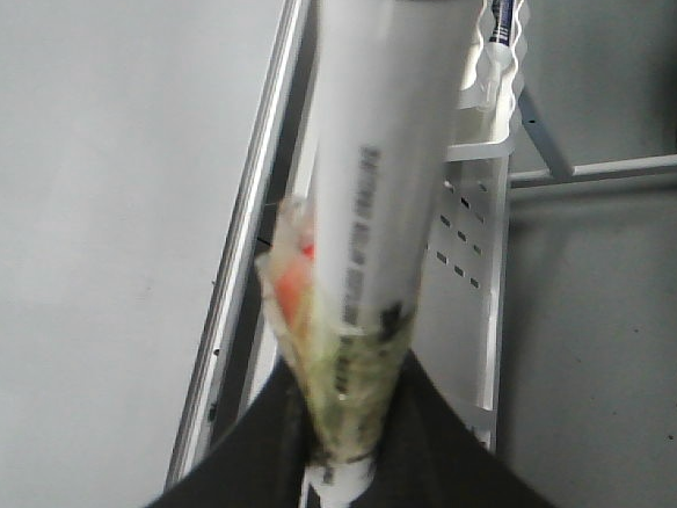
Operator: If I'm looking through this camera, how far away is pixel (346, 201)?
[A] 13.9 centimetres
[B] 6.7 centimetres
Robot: [B] 6.7 centimetres
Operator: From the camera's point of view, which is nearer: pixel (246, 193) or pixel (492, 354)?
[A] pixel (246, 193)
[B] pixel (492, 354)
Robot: [A] pixel (246, 193)
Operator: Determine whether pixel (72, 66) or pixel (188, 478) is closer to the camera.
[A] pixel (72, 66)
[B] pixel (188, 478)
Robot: [B] pixel (188, 478)
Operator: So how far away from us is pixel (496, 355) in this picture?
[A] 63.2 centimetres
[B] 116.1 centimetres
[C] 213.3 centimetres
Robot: [A] 63.2 centimetres
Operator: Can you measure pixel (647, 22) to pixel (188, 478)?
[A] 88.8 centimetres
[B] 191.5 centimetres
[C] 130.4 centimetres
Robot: [C] 130.4 centimetres
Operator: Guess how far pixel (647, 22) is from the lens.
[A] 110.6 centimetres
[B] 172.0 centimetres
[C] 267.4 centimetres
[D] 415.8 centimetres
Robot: [A] 110.6 centimetres
